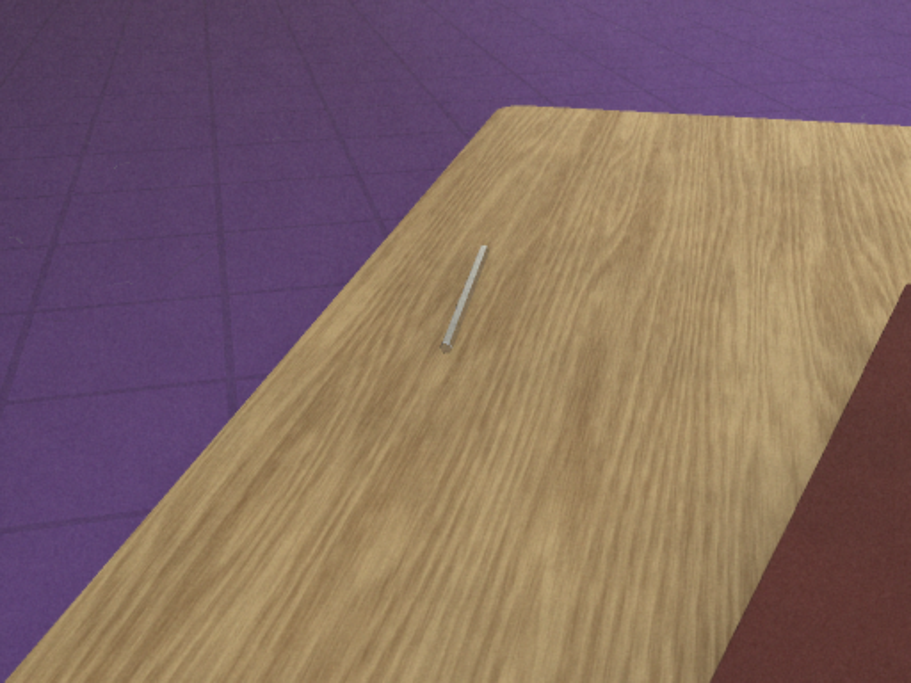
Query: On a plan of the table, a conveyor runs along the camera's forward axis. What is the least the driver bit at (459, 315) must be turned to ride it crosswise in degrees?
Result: 81
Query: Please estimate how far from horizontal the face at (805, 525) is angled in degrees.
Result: 0
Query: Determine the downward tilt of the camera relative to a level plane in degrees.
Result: 26
